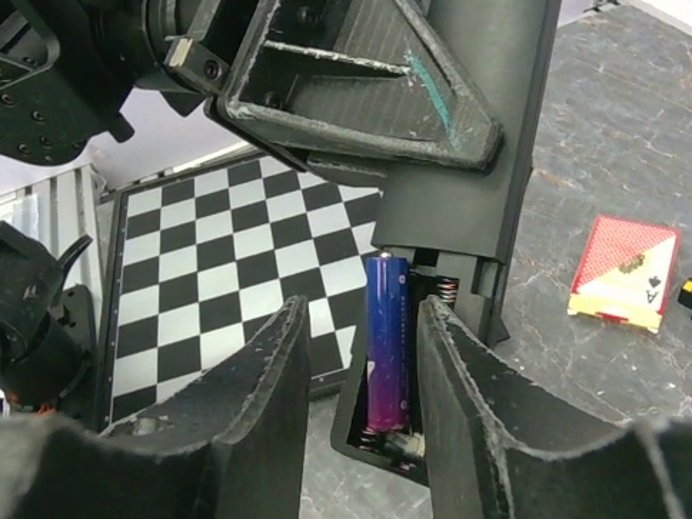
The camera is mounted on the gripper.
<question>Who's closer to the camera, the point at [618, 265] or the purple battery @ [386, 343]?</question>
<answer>That's the purple battery @ [386, 343].</answer>
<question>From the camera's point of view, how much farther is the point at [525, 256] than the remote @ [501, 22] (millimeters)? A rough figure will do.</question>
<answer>358 millimetres farther.</answer>
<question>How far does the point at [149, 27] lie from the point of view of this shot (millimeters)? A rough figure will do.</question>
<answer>Approximately 237 millimetres.</answer>
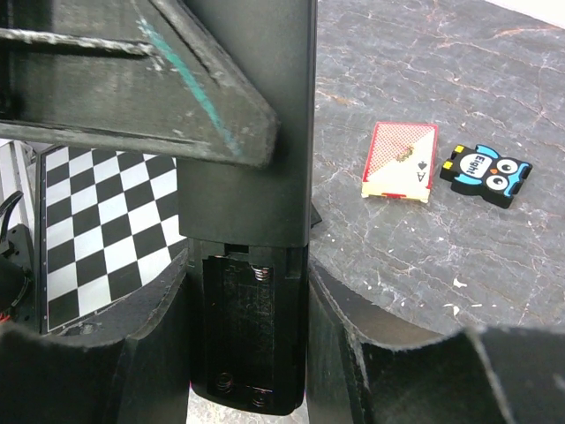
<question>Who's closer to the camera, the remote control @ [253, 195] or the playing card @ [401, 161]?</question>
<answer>That's the remote control.</answer>
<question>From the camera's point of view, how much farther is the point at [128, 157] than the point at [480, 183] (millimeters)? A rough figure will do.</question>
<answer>112 millimetres farther.</answer>
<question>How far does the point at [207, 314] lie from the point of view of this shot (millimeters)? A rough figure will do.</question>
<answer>Approximately 87 millimetres.</answer>
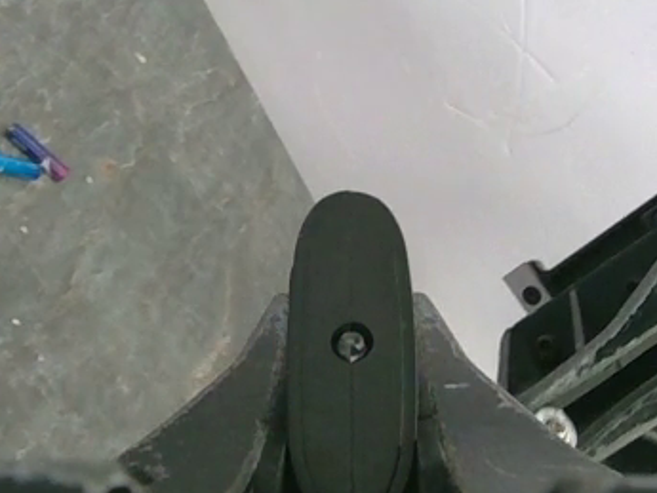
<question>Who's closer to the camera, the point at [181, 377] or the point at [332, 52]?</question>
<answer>That's the point at [181, 377].</answer>
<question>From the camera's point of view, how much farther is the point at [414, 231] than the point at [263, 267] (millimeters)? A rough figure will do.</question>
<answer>147 millimetres farther.</answer>
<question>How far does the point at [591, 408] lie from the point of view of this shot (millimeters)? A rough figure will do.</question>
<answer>Approximately 189 millimetres.</answer>
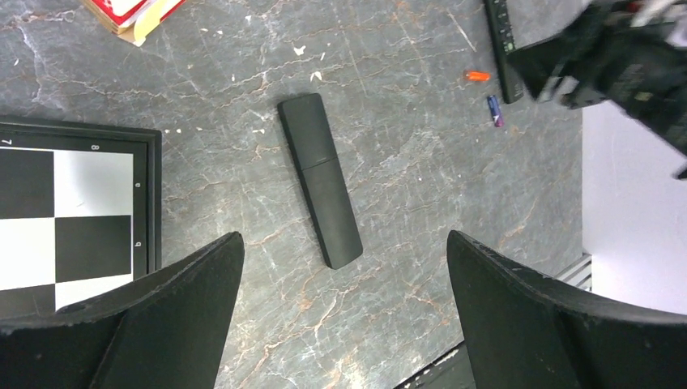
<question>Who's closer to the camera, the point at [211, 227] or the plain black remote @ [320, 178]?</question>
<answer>That's the point at [211, 227].</answer>
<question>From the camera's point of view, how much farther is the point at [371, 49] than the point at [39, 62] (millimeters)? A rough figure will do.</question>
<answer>141 millimetres farther.</answer>
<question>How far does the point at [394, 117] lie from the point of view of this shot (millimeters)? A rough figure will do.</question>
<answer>Approximately 356 millimetres.</answer>
